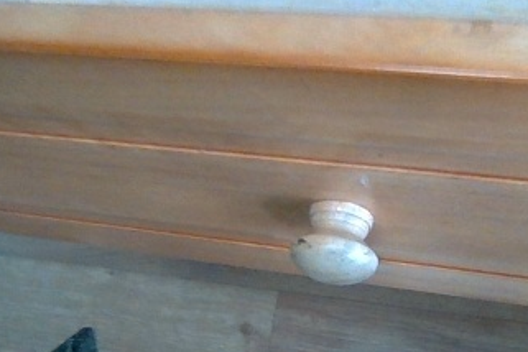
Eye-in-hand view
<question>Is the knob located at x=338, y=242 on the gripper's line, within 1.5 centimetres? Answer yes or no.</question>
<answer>No.</answer>
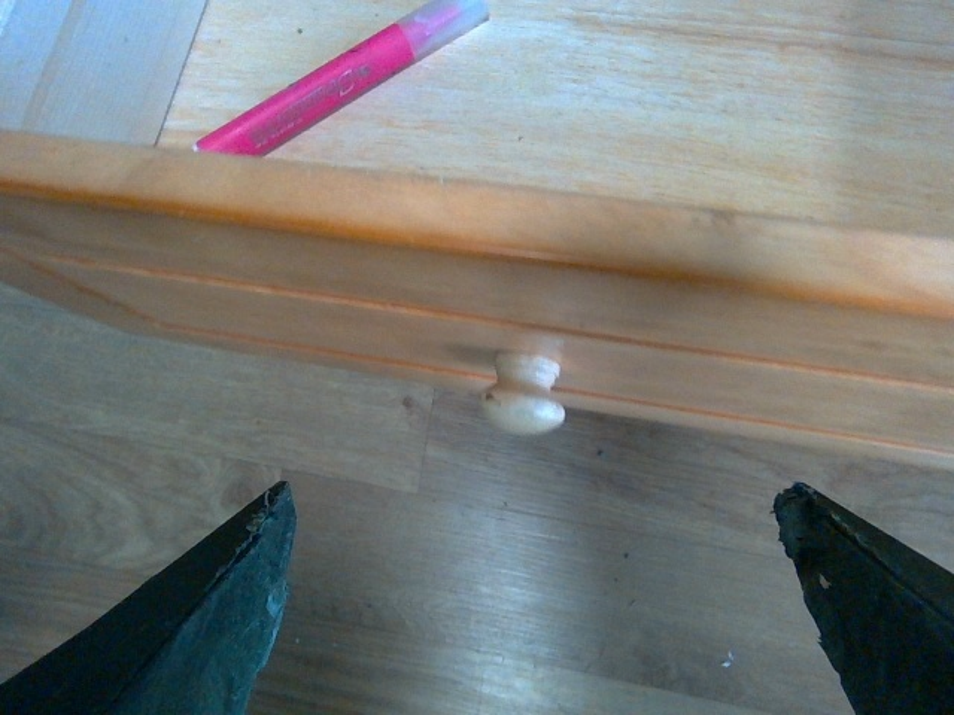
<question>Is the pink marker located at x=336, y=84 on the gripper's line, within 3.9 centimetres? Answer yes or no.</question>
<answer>No.</answer>
